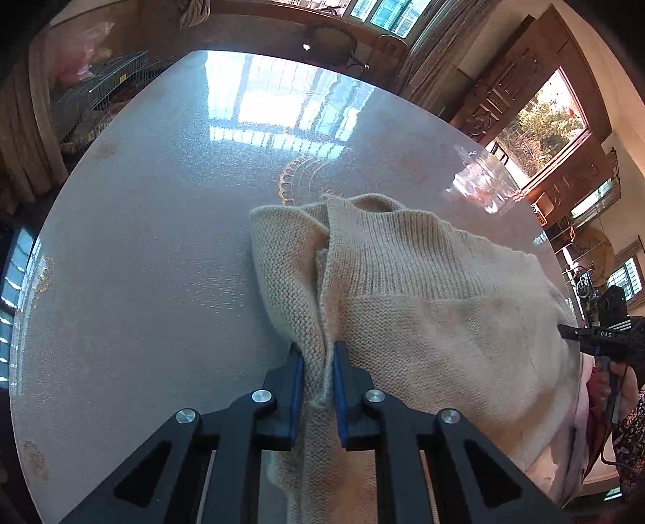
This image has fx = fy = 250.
deeper of the surface at (197, 396) and the surface at (216, 177)	The surface at (216, 177)
farther from viewpoint the surface at (166, 141) vs the surface at (187, 106)	The surface at (187, 106)
estimated 3D distance, the surface at (166, 141) to the surface at (197, 396)	26.2cm
the surface at (141, 375) distance from viewpoint	12.2cm
lens-to-surface at (358, 377) distance	9.2cm
Euclidean the surface at (141, 375)–the surface at (122, 265)	8.4cm
true distance the surface at (216, 177) to the surface at (187, 106)	17.1cm
